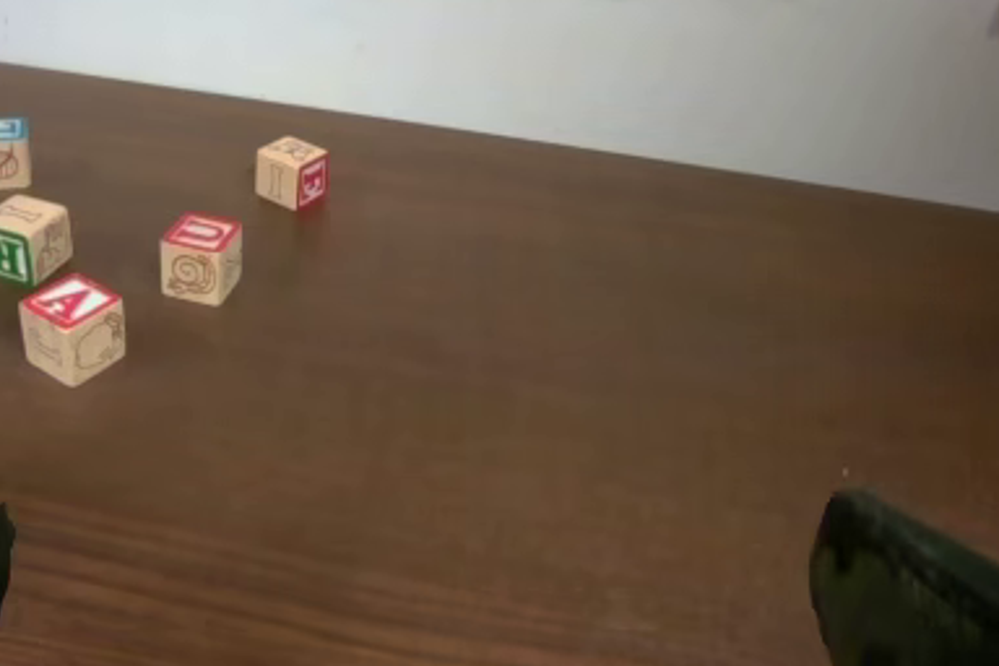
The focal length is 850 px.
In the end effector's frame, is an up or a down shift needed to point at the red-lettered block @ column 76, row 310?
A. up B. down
B. down
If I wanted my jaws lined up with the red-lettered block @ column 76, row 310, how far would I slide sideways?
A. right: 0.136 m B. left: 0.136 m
B. left: 0.136 m
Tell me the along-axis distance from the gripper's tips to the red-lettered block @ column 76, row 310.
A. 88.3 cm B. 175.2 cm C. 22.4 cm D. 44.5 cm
C. 22.4 cm
